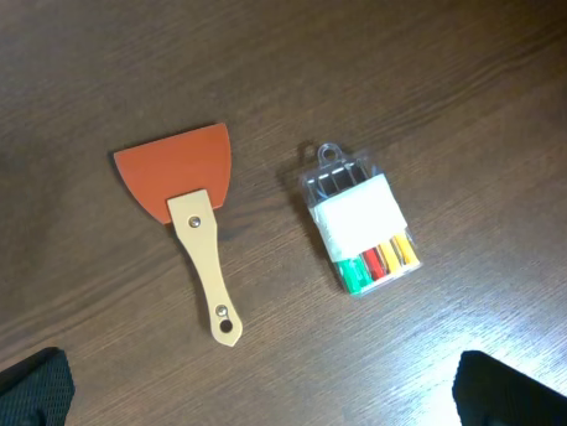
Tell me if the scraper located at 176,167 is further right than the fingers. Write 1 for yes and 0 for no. 0
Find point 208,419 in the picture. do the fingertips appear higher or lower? In the picture, the fingertips appear higher than point 208,419.
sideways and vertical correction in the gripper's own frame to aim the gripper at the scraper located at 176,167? You'd move 7 cm to the left and 3 cm down.
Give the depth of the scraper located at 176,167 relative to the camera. 34 cm, roughly.
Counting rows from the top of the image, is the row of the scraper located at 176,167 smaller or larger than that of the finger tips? The row number is smaller for the scraper located at 176,167.
